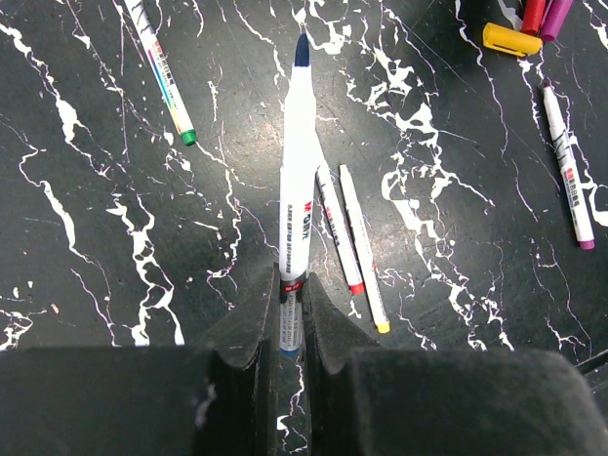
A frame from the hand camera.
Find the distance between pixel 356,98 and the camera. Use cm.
About 27.5 cm
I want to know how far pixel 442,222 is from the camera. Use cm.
About 29.2 cm
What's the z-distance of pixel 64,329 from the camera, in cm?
About 27.0 cm
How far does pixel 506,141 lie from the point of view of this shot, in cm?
About 29.1 cm
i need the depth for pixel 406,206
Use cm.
About 28.7 cm
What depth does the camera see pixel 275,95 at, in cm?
About 26.9 cm
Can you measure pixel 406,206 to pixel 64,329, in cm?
About 26.5 cm
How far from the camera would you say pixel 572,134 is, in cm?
About 29.6 cm
